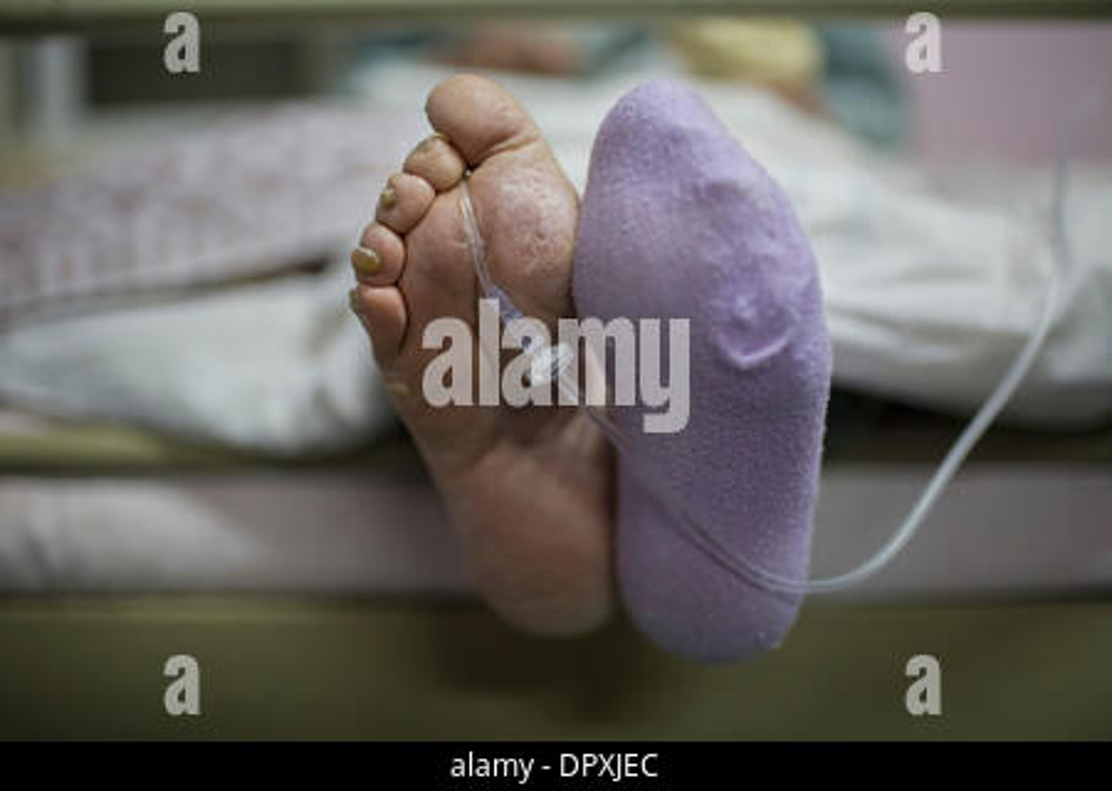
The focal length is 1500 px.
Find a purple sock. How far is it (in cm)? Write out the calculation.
Pixel: (742, 369)
Endpoints: (673, 82), (742, 656)
Span in the image = √((742 - 673)² + (656 - 82)²) = 578 px
Physical span ≈ 24.0 cm
Depth = focal length · physical span / span in the image = 1500 · 24.0 / 578 = 62.3 cm
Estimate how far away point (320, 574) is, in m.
0.786
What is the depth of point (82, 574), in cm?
78.5
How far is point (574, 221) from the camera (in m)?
0.635
